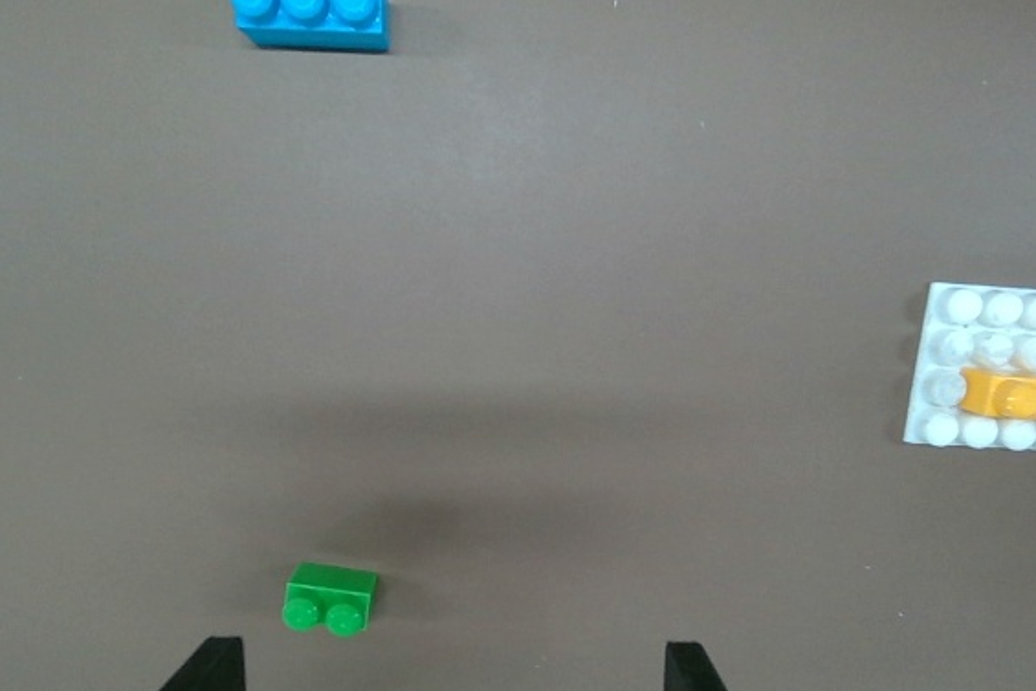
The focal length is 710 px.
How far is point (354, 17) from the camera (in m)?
0.443
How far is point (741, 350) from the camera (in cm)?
54.1
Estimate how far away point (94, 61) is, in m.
0.485
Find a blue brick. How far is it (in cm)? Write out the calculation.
Location: (299, 11)
Endpoints: (232, 8), (388, 14)
Apparent size = sqrt((388 - 232)**2 + (14 - 8)**2) = 156 px
Physical size ~ 9.6 cm
Distance = focal length * physical size / apparent size = 710 * 9.6 / 156 = 43.7 cm
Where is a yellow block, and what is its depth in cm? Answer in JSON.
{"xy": [1003, 396], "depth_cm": 51.1}
